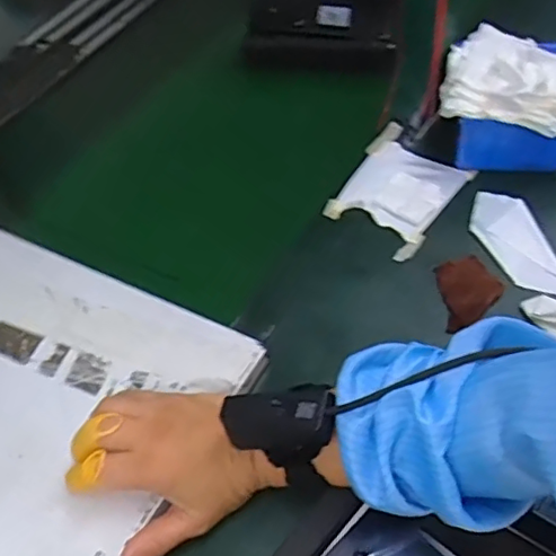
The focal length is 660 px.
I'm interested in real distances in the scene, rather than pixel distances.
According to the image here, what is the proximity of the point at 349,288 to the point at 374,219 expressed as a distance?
0.082 metres

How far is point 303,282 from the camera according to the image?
1.934 ft

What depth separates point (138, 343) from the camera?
539 mm

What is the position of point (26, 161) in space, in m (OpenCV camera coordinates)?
(-0.556, -0.253, 1.512)

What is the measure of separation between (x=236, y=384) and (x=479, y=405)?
0.215 m

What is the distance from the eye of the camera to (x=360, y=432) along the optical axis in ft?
1.244

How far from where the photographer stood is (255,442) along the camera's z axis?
1.351 feet

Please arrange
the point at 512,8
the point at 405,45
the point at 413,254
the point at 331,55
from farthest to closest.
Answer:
the point at 512,8
the point at 331,55
the point at 405,45
the point at 413,254

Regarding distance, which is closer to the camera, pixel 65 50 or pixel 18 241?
pixel 18 241

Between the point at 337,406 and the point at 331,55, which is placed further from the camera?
the point at 331,55

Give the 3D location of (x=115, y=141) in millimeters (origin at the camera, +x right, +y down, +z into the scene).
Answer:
(-344, -286, 1445)

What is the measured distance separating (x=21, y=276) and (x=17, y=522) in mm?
230

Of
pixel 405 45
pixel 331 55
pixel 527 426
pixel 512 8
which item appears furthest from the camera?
pixel 512 8

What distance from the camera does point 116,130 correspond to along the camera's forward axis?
142.6 centimetres

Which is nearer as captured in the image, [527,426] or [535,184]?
[527,426]

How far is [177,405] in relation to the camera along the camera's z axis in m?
0.448

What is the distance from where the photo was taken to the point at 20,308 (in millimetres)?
578

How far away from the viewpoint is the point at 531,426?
1.022 ft

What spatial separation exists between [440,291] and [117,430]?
0.993 feet

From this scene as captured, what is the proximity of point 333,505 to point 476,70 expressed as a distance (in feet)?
1.391

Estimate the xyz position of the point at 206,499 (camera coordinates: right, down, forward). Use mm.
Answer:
(-47, 148, 430)

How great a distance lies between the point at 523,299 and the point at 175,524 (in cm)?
34.2

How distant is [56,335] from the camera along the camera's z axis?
0.555 meters
